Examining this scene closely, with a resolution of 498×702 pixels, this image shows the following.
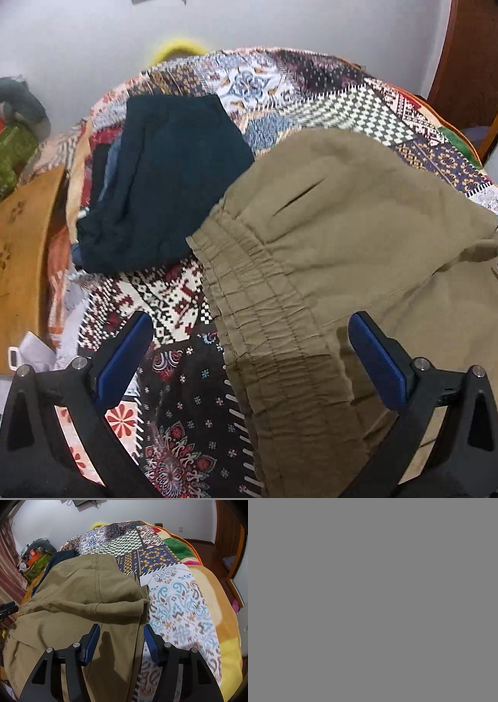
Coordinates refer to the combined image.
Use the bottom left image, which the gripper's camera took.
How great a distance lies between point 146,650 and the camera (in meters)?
0.113

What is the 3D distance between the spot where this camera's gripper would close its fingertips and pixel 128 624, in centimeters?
1.2

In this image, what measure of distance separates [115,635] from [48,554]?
192.3 centimetres

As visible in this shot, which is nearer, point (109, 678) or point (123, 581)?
point (109, 678)

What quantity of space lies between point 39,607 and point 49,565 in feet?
1.378

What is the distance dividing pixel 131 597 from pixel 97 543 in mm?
510

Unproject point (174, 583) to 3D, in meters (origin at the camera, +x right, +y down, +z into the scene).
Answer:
(0.088, -0.032, 0.140)

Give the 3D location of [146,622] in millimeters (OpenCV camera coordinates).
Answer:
(37, 28, 135)

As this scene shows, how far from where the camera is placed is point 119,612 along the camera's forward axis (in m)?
0.124

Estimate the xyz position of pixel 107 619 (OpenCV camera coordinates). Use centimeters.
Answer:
(-2.1, 2.5, 14.1)

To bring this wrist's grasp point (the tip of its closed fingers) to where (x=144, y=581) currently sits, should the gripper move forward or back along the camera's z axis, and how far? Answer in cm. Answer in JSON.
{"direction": "forward", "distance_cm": 5.7}

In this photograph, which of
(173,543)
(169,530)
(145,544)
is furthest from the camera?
(169,530)

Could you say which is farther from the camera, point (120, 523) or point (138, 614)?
point (120, 523)

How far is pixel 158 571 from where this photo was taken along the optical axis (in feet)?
0.581

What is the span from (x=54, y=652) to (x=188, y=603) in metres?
0.168

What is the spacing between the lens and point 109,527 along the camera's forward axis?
49.6 cm

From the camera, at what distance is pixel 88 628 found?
5.54 inches

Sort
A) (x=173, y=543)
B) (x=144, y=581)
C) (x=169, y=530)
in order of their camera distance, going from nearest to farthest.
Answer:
1. (x=144, y=581)
2. (x=173, y=543)
3. (x=169, y=530)

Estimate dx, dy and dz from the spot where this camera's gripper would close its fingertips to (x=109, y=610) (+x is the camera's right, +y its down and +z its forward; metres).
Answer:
(-0.016, -0.027, -0.004)

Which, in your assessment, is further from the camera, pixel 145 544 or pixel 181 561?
pixel 145 544

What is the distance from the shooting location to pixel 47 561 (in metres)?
1.177

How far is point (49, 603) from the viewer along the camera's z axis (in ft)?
0.500

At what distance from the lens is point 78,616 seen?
0.506 feet

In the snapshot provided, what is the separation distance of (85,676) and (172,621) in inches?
5.49

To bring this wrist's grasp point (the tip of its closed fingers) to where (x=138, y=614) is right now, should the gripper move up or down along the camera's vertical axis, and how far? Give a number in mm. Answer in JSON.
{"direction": "up", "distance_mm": 21}

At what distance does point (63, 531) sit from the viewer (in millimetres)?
986

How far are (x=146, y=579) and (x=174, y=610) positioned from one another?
0.296 ft
